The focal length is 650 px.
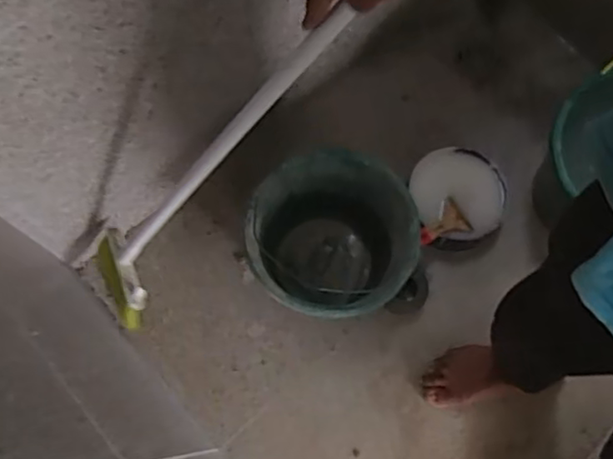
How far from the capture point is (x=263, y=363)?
1.101 m

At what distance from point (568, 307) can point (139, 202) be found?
2.351 feet

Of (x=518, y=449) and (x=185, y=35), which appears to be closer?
(x=185, y=35)

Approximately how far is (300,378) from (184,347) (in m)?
0.207

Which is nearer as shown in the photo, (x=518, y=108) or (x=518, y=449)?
(x=518, y=449)

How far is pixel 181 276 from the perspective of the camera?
115.8 centimetres

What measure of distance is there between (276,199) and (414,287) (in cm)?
28.4

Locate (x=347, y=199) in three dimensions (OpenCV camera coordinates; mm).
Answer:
(72, -53, 1141)

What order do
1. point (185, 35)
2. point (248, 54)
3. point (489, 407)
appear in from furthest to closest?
point (489, 407)
point (248, 54)
point (185, 35)

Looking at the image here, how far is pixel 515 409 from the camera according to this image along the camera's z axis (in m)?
1.094

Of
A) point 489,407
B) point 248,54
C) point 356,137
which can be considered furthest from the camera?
point 356,137

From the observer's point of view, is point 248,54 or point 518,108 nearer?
point 248,54

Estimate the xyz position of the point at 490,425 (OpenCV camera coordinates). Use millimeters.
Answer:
(313, 332, 1090)

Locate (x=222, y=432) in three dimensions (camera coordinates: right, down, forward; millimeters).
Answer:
(-140, 339, 1088)

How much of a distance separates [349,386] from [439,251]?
11.55 inches

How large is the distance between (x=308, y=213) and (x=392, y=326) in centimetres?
24.9

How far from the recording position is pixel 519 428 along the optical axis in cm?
108.3

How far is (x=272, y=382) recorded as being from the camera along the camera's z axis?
108.4 centimetres

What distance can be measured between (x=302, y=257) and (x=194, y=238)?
0.196 meters

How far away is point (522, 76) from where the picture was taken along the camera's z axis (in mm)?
1286

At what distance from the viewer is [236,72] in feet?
3.320

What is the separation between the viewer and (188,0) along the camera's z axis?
0.809 metres

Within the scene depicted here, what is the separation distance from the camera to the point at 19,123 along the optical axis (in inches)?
29.84
